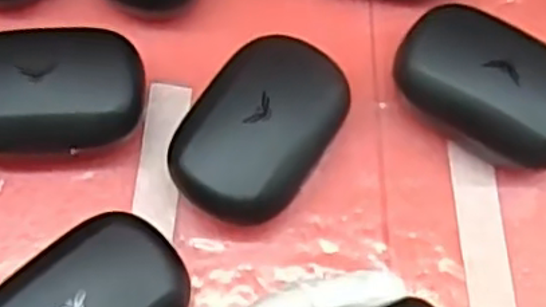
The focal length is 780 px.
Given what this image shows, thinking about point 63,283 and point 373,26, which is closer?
point 63,283

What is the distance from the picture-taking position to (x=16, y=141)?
0.322 metres

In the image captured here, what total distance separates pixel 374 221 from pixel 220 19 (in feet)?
0.412

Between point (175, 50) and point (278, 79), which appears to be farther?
point (175, 50)

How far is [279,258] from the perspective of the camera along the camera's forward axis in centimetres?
33.9

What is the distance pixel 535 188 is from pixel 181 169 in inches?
6.26

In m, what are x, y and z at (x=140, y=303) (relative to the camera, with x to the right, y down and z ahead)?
(-0.050, 0.057, 0.296)

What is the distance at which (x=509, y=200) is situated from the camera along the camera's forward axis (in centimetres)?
35.5

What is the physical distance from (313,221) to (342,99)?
5.5 centimetres

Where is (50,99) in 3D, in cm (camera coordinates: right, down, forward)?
(-9.4, -2.3, 32.3)

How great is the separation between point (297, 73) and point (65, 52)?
0.100 meters

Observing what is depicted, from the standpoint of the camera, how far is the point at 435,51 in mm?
343

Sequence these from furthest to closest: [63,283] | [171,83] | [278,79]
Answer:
[171,83]
[278,79]
[63,283]

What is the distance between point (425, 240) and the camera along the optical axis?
345 mm

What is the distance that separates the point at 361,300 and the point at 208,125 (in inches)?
4.20

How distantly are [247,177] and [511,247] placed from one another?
122mm

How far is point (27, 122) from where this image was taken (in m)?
0.321

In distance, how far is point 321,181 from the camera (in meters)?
0.353

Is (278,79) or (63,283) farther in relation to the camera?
(278,79)

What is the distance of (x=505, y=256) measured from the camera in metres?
0.345

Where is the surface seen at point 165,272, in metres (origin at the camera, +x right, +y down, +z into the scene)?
(-0.042, 0.046, 0.304)

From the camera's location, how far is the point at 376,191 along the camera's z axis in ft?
1.155

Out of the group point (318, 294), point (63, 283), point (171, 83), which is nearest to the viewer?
point (318, 294)
